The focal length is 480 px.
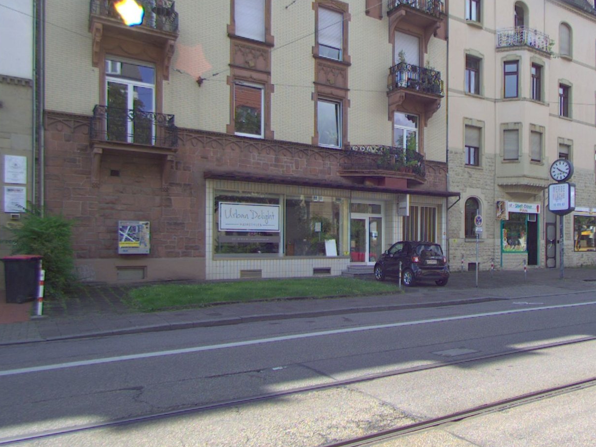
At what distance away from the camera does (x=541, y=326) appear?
26.8 ft

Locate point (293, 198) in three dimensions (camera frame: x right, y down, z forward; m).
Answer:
(-0.15, -1.08, 21.87)

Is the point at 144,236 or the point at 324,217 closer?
the point at 144,236

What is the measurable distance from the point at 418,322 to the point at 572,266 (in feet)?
65.9

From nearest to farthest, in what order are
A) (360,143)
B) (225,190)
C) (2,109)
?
(2,109) → (225,190) → (360,143)

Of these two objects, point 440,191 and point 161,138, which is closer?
point 161,138

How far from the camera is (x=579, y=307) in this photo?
10.6 meters

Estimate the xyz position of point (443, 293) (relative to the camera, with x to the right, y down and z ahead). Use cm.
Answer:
(433, 201, 1387)

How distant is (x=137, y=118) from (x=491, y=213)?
1733cm

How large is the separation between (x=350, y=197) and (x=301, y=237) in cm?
302

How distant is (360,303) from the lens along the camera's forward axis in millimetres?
11876

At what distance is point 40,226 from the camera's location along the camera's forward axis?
510 inches

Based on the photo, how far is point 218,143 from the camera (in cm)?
1778

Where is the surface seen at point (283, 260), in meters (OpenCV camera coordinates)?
(-0.50, 1.38, 18.74)

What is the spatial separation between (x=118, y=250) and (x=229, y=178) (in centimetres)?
439

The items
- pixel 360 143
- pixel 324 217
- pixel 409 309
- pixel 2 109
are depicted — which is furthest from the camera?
pixel 324 217

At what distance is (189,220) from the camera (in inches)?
680

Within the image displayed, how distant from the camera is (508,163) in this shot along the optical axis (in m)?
23.8

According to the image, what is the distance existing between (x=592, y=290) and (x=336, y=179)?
1002 cm

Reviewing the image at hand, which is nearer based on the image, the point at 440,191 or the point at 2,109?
the point at 2,109

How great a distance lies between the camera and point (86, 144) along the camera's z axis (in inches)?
628

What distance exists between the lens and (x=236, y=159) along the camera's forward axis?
59.3 feet

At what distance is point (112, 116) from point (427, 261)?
14.4 metres
